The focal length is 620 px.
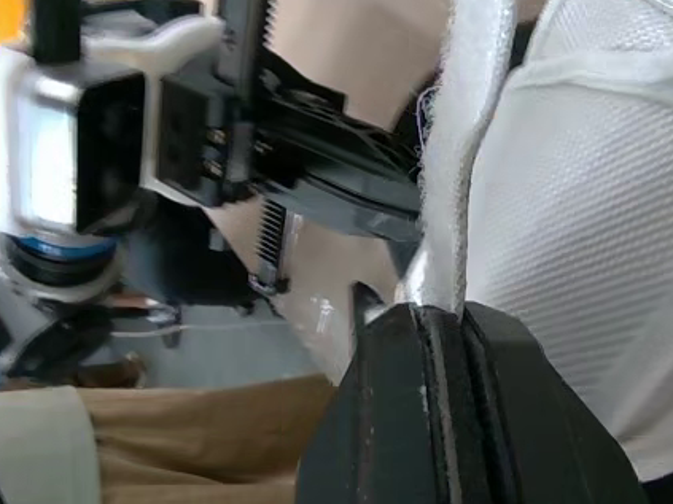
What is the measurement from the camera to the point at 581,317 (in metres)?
0.106

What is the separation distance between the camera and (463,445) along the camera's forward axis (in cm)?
6.2

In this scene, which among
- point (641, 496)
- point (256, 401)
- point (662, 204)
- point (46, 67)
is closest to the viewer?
point (641, 496)

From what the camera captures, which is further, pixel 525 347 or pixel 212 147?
pixel 212 147

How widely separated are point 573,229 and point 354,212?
8.8 cm

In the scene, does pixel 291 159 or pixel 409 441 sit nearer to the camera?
pixel 409 441

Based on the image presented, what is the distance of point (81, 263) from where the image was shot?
1.146ft

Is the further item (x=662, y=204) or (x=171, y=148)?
(x=171, y=148)

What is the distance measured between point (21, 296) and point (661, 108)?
1.135 feet

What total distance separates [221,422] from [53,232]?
69.4 centimetres

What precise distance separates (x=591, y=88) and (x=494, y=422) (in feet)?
0.263

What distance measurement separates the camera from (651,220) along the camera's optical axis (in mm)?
97

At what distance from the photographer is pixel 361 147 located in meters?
0.182

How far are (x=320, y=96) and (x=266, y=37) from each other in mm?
40

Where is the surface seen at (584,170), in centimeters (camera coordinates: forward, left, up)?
(10.9, -4.5, 1.5)

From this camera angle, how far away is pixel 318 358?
0.277 meters

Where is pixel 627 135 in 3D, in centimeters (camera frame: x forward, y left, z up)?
(10.2, -5.0, 2.0)

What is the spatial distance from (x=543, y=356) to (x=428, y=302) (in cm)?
2.6

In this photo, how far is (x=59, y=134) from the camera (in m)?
0.157

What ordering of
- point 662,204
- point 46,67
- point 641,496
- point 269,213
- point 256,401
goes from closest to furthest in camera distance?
point 641,496, point 662,204, point 46,67, point 269,213, point 256,401

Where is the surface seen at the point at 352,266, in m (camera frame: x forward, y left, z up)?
(0.262, -0.007, -0.007)

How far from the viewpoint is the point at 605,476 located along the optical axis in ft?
0.193

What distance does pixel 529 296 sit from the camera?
116 millimetres
